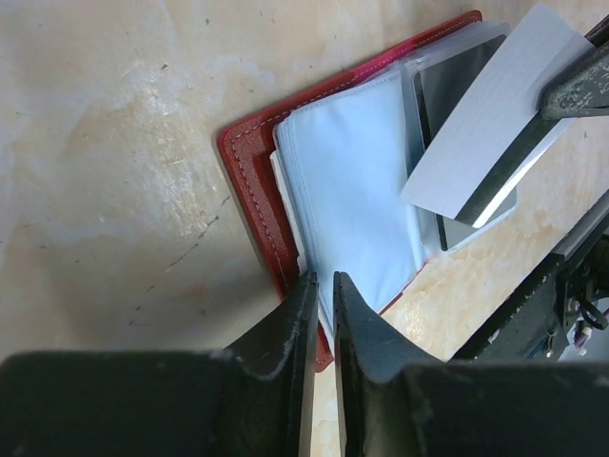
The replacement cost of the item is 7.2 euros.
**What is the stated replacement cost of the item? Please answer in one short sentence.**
The stated replacement cost is 7.2 euros.

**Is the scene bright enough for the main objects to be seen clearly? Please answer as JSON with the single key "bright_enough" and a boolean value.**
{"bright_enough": true}

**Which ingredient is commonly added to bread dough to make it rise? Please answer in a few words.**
Yeast, usually baker's yeast

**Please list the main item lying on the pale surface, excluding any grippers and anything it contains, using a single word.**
Wallet

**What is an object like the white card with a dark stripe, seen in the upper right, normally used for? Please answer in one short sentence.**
A card of this kind is normally used for making payments or for identification.

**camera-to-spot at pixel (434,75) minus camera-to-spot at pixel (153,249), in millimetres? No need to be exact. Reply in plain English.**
How much farther the spot at pixel (434,75) is than the spot at pixel (153,249) from the camera: 45 millimeters.

